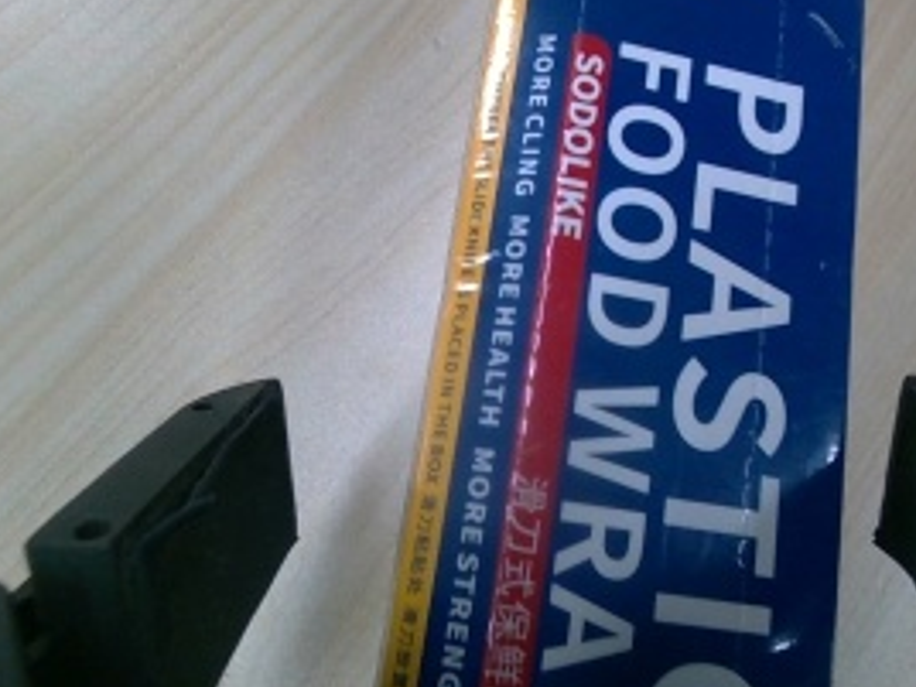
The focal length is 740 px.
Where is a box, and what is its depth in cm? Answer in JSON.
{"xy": [610, 634], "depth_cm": 7.9}
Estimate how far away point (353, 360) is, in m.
0.138
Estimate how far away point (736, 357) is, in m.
0.088
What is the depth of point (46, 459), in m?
0.131
